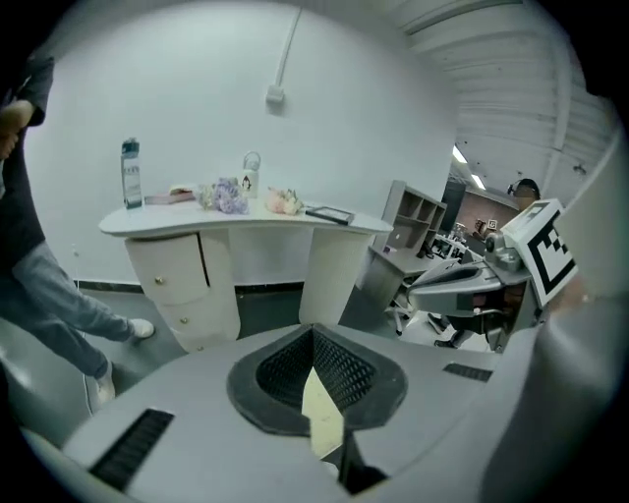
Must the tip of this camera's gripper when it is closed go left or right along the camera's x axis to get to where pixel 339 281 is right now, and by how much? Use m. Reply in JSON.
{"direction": "right", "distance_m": 0.123}

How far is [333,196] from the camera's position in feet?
3.169

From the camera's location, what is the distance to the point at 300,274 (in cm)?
118.6

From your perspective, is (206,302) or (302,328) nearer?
(302,328)

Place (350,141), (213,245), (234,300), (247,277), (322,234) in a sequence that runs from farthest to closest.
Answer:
(247,277), (350,141), (234,300), (322,234), (213,245)

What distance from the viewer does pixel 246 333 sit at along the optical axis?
0.812 m

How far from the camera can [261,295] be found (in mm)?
1120

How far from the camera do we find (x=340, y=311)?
846 millimetres

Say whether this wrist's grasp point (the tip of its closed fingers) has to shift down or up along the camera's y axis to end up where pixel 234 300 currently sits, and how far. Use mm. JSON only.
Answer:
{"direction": "down", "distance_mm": 210}

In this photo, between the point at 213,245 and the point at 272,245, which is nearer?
the point at 213,245

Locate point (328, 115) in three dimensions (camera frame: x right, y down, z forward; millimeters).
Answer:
(98, -821, 702)

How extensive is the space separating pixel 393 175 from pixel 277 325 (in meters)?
1.425

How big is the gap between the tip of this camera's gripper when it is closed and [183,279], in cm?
49.6

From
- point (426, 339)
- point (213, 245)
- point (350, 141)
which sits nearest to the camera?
point (213, 245)

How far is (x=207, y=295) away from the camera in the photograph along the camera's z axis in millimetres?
492

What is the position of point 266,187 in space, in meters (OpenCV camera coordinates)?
(-0.266, -0.377, 0.804)

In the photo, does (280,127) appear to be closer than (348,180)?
Yes

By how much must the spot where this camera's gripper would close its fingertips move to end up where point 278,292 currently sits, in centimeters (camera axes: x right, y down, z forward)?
(-28.7, 28.2, 107.1)

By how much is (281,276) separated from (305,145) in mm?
919

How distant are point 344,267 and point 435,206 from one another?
4.368 ft

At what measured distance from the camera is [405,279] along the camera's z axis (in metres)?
1.071

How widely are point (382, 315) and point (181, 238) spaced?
1.450 m

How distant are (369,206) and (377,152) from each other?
1.352ft

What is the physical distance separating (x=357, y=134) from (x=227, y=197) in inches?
36.63

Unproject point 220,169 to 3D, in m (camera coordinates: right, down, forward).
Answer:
(-0.500, -0.449, 0.671)

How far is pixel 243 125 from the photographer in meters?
0.602

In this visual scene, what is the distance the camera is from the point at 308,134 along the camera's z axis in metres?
0.730
